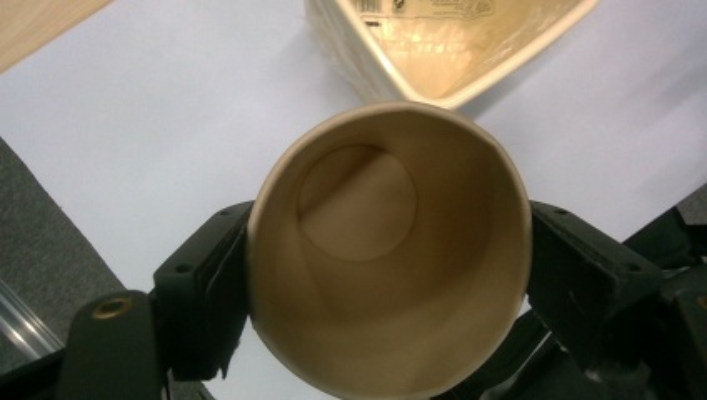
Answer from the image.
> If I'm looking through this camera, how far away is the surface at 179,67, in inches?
I'd say 13.7 inches.
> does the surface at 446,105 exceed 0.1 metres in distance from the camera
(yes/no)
Yes.
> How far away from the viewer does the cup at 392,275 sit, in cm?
13.2 centimetres or so.
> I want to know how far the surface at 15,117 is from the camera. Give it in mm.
The depth is 340 millimetres.
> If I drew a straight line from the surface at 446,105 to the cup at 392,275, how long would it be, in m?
Somewhere around 0.136 metres.
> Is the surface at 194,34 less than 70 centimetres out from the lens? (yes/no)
Yes.
